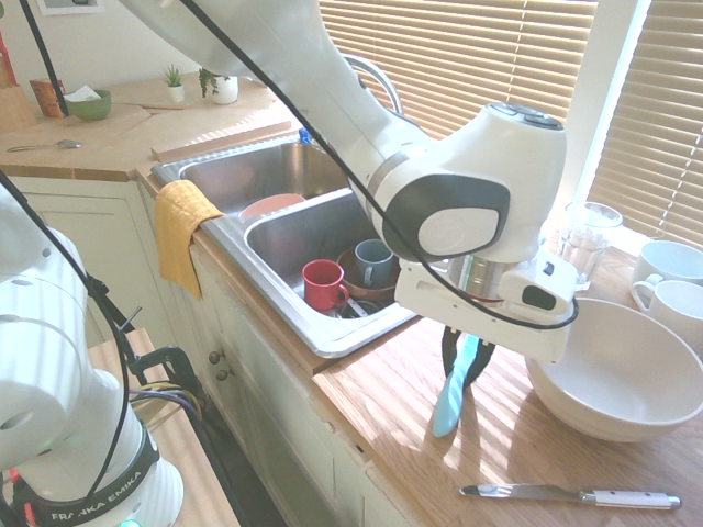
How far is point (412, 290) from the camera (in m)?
0.51
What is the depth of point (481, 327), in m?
0.48
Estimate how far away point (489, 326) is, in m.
0.48
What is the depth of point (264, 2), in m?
0.23
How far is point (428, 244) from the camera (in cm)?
35.5
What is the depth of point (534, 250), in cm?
41.0
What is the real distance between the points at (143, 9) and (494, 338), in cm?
43.2
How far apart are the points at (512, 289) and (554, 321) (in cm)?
5.4
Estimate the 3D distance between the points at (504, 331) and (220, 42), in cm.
38.7
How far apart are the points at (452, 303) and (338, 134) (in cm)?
22.6
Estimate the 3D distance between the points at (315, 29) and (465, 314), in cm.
32.7
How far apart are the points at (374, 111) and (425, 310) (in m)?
0.24
